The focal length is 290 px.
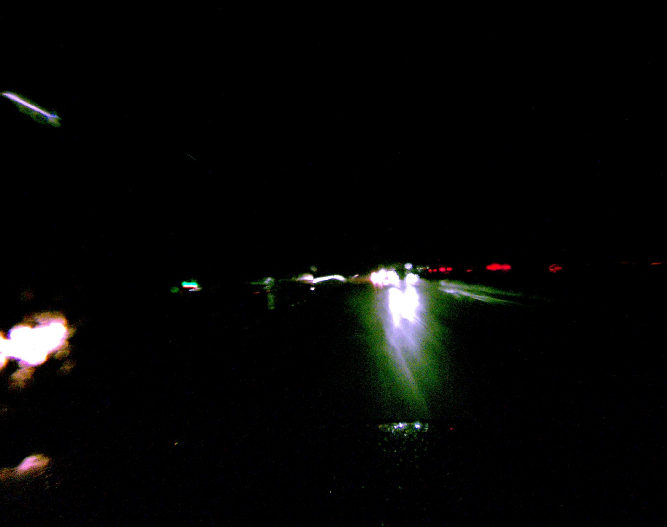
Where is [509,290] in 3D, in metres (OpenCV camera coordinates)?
(8.36, 1.26, 12.58)

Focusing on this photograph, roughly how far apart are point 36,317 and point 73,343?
1.40 ft

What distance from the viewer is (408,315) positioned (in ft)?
34.7

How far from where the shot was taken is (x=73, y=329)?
3.50 meters

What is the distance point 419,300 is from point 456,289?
617cm

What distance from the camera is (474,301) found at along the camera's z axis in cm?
1407

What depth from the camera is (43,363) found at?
3.35m

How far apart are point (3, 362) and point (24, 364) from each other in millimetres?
197

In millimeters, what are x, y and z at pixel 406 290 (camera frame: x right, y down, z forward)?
(6477, 2310, 23693)

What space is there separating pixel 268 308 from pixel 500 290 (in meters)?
11.1

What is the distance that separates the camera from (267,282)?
386 inches

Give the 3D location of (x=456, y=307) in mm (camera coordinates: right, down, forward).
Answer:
(5563, 1930, 12062)

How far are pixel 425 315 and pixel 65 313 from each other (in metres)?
9.63

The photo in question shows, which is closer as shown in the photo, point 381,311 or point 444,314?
point 444,314

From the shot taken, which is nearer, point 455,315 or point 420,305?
point 455,315

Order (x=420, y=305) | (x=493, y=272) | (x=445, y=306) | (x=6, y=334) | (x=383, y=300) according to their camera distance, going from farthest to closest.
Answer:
(x=493, y=272) > (x=383, y=300) > (x=420, y=305) > (x=445, y=306) > (x=6, y=334)

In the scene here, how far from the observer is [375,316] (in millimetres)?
10604

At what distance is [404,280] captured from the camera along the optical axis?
33349 millimetres

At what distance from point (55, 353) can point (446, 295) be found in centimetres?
1774

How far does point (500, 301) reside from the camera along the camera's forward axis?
43.3 feet

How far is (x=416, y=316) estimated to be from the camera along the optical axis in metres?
10.1

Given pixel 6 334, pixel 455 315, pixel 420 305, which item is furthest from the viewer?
pixel 420 305

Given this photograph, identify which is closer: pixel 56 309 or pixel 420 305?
pixel 56 309
